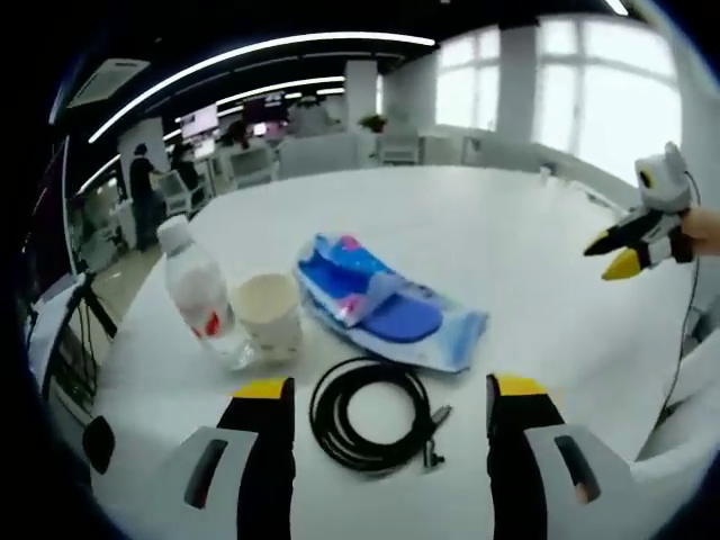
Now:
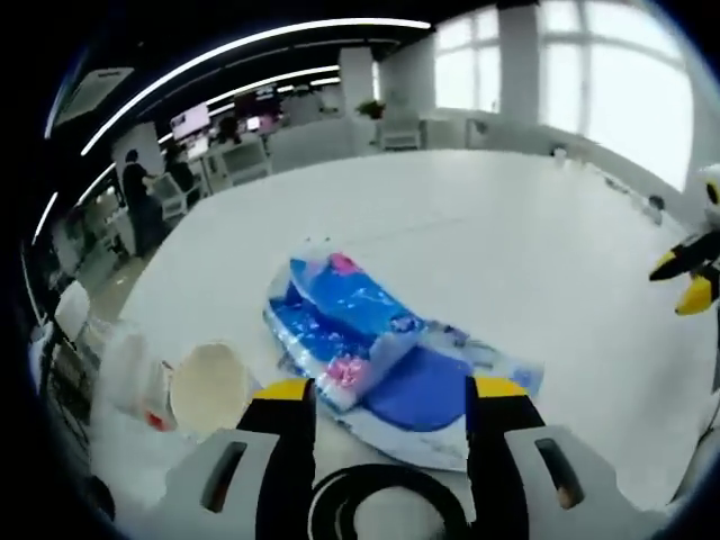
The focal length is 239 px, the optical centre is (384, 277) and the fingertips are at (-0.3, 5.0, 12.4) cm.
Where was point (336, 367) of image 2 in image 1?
[343, 301]
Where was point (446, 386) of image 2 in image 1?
[418, 317]
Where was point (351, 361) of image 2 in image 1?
[354, 297]
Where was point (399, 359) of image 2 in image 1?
[385, 299]
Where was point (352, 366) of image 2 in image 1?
[355, 299]
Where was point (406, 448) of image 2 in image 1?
[390, 351]
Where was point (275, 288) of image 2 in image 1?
[302, 255]
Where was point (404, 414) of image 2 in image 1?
[389, 331]
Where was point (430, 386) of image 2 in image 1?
[407, 316]
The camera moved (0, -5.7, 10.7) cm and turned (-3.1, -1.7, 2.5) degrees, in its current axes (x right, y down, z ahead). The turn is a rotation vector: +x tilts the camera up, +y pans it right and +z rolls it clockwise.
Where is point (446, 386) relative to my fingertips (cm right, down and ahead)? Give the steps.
Match in image 1: (418, 317)
Lens distortion: too large to triangulate
Depth by eye ≈ 17.4 cm
Right of the camera ≈ 5.0 cm
Down from the camera ≈ 8.8 cm
Offset = (right, down, depth) - fingertips = (5.0, 8.8, 17.4) - (-0.3, 5.0, 12.4) = (5.3, 3.8, 5.0) cm
Between the fingers? no
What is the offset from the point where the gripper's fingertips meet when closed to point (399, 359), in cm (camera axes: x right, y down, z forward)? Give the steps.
Match in image 1: (385, 299)
Lens distortion: small
Corrected for the turn = (385, 299) rotated by (3.1, 1.7, -2.5) degrees = (393, 286)
Shift in y = 286 - 359 = -73 px
Pixels from centre = 286 - 277 = 9 px
Depth = (focal length * move down - pixels from centre * move ahead) / shift = (239 * (-5.7) - 9 * 10.7) / (-73) = (-1362.3 - 96.3) / (-73) = -1458.6 / (-73) = 20.0 cm
Right of the camera ≈ 1.4 cm
Down from the camera ≈ 7.2 cm
Offset = (right, down, depth) - fingertips = (1.4, 7.2, 20.0) - (-0.3, 5.0, 12.4) = (1.7, 2.2, 7.6) cm
Between the fingers? no
